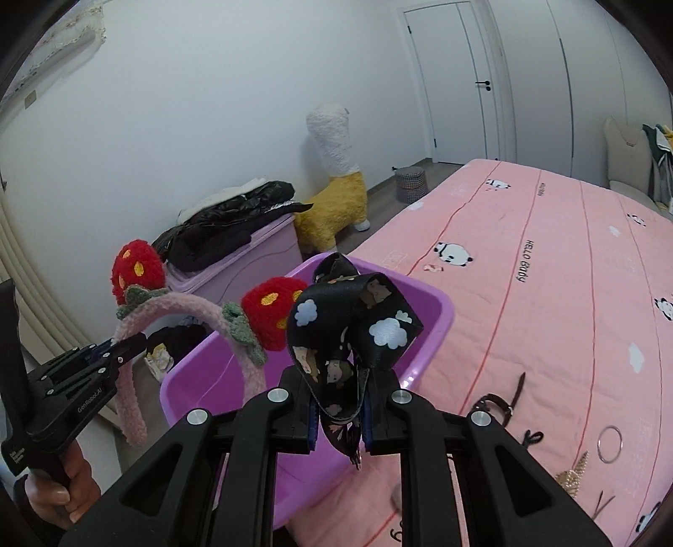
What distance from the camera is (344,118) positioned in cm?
138.8

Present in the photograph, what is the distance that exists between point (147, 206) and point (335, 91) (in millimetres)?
1630

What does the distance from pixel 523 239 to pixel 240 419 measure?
2.708 feet

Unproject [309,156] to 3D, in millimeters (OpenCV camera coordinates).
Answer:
(-213, -974, 1753)

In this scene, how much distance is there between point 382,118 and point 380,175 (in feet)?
1.96

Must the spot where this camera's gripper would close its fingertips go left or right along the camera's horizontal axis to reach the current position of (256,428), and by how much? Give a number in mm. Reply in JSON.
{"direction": "left", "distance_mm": 24}

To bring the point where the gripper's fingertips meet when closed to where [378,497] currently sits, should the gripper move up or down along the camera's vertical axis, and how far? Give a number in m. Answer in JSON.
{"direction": "down", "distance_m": 0.272}

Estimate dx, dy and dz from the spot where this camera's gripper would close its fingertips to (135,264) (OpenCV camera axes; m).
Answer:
(-0.170, -0.055, 0.037)

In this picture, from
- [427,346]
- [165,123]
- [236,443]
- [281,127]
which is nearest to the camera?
[236,443]

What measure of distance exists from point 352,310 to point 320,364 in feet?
0.07

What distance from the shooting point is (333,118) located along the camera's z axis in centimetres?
134.3

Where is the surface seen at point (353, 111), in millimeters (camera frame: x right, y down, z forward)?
(127, -1518, 1859)

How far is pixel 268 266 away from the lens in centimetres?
122.7

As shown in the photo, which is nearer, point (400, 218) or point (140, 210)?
point (400, 218)

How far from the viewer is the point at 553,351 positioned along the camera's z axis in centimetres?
36.7

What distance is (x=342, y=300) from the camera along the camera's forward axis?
0.09 meters

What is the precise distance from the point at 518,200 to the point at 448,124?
7.316 feet

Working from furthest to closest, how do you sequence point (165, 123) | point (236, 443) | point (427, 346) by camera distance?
1. point (165, 123)
2. point (427, 346)
3. point (236, 443)

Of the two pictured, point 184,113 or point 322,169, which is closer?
point 184,113

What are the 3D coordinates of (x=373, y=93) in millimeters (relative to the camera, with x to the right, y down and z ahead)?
(328, -1818, 1917)

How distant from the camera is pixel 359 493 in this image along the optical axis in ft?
0.96

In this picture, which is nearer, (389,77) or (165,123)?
(165,123)

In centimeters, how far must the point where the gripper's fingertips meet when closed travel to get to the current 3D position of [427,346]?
16.9

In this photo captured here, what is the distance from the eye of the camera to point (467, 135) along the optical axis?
2.26m

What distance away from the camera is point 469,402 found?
1.194 ft

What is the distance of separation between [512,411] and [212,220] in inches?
49.37

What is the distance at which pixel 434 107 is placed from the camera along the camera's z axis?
7.480ft
